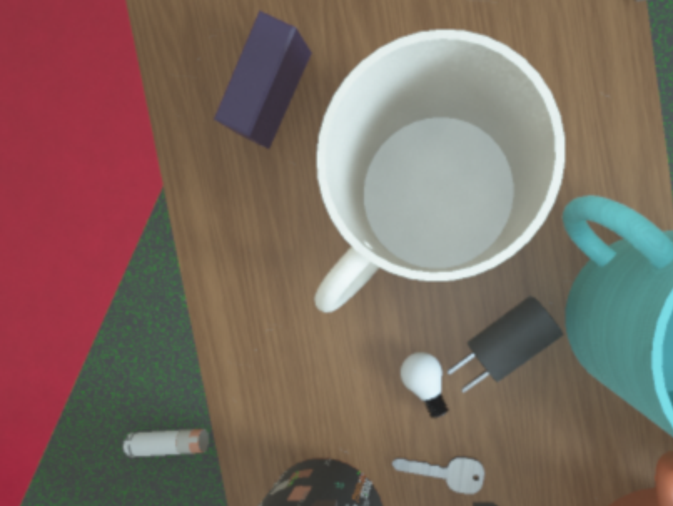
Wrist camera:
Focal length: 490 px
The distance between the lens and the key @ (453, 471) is 272 mm.
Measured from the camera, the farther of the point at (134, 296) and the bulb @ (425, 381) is the point at (134, 296).
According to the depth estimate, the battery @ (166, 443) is 299 mm from the camera.
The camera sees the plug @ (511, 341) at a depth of 244 mm.
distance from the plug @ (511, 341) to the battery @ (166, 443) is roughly 216 mm
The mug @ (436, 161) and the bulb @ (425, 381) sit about 123 mm from each other.
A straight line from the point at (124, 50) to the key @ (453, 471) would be 1345 mm long.
